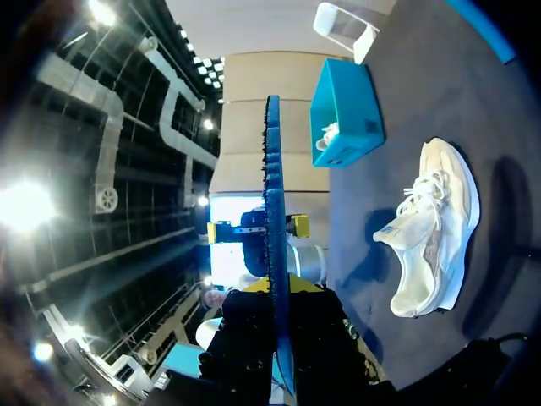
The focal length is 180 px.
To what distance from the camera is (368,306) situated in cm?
46.9

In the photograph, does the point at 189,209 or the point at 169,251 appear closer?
the point at 169,251

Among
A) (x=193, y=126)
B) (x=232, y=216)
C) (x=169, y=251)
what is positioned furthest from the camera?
(x=193, y=126)

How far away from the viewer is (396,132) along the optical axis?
35.2 centimetres

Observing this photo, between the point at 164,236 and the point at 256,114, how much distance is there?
429.1cm

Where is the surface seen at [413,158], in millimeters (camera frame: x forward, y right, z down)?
(300, 285, -107)

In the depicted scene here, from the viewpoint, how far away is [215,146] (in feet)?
18.337

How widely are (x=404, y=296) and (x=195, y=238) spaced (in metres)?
6.334

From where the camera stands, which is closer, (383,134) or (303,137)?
(383,134)

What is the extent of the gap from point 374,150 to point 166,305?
242.98 inches

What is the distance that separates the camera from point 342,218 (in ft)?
2.558

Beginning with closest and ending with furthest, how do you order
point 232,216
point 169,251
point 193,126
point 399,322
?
point 399,322 → point 232,216 → point 169,251 → point 193,126

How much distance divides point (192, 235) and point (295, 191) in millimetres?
4773

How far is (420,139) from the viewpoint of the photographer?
267 millimetres

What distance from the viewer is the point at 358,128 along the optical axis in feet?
1.325

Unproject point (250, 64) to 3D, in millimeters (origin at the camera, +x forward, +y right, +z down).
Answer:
(1978, -474, -2119)

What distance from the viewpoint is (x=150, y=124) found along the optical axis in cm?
340.1

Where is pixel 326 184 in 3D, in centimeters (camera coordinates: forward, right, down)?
(212.9, 54.1, -28.3)

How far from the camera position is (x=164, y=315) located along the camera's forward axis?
12.596 feet

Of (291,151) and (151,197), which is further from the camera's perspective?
(151,197)

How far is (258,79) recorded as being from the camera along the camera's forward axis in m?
2.087

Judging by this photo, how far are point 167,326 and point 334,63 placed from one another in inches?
261.07

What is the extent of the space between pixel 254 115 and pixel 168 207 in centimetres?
390.2
